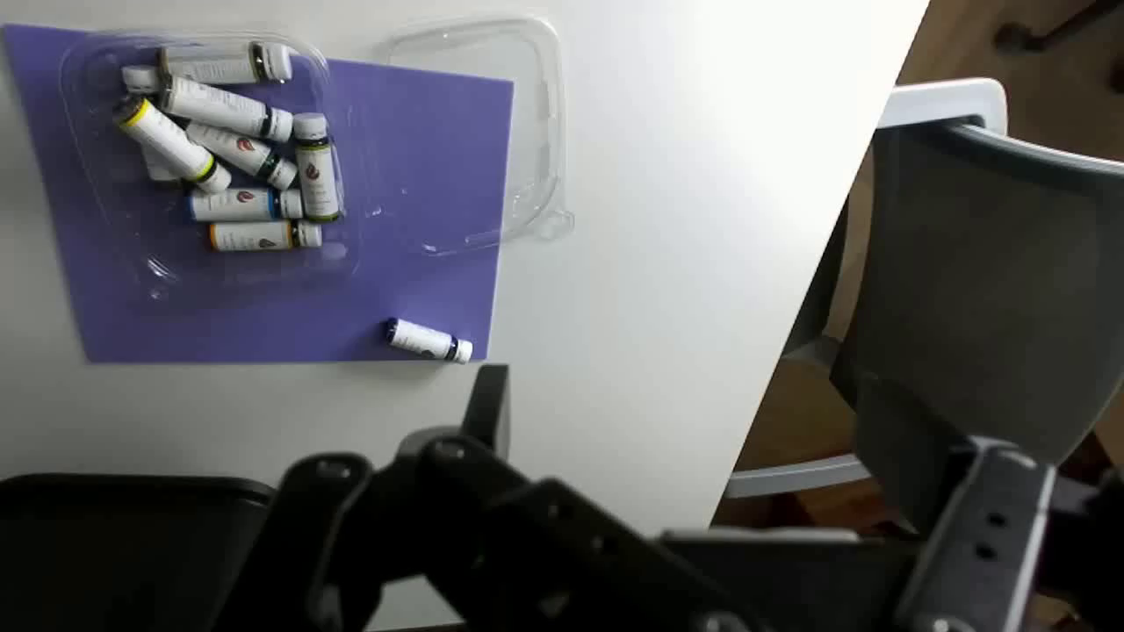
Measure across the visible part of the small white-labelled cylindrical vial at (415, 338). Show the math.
Actual size ≈ 7.8 cm
Edge pixels: (385, 329), (470, 355)
Size in the image = √((470 − 385)² + (355 − 329)²) = 89 px
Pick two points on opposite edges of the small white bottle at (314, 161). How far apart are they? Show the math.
Actual size ≈ 7.8 cm
Edge pixels: (308, 112), (323, 221)
Size in the image = √((323 − 308)² + (221 − 112)²) = 110 px
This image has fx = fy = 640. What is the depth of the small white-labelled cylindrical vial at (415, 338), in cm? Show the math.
Depth = focal length × actual size / size in the image = 640 × 7.8 / 89 = 56.1 cm
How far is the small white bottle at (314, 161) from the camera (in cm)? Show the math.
Depth = focal length × actual size / size in the image = 640 × 7.8 / 110 = 45.4 cm
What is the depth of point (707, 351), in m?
0.691
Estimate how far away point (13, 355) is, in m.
0.512
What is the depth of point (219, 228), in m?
0.477
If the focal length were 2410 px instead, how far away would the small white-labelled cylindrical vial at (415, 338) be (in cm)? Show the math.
Depth = focal length × actual size / size in the image = 2410 × 7.8 / 89 = 211.2 cm
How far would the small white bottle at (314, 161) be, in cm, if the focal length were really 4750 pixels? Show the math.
Depth = focal length × actual size / size in the image = 4750 × 7.8 / 110 = 336.8 cm
